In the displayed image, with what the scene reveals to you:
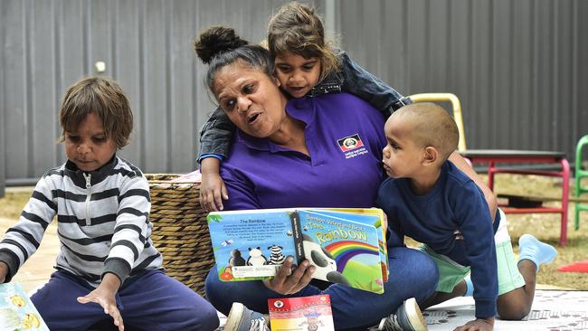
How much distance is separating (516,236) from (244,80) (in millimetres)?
3526

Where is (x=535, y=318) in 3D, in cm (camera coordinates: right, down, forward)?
(80, 51, 283)

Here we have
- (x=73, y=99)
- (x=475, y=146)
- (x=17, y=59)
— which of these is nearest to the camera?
(x=73, y=99)

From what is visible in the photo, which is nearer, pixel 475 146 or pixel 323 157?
pixel 323 157

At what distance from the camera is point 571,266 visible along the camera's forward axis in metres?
4.03

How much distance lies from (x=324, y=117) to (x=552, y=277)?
204 cm

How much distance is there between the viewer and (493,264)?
98.8 inches

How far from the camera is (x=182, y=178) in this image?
123 inches

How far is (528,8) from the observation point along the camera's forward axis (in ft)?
32.6

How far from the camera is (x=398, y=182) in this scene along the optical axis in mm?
2570

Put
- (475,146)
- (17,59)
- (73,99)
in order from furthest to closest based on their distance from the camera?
(475,146) → (17,59) → (73,99)

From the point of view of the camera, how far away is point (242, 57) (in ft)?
8.63

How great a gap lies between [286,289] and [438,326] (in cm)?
58

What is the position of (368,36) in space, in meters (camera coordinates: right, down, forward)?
(0.77, -1.33, 8.80)

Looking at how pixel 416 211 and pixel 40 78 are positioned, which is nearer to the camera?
pixel 416 211

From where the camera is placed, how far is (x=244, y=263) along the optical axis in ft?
7.84

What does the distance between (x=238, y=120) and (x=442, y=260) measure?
0.79 metres

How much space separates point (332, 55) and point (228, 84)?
0.37 metres

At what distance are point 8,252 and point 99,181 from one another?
319 mm

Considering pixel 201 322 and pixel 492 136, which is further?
pixel 492 136

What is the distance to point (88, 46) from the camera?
744 cm

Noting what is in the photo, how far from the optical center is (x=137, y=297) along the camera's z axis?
249 centimetres

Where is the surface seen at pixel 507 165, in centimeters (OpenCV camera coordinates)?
(240, -1, 954)
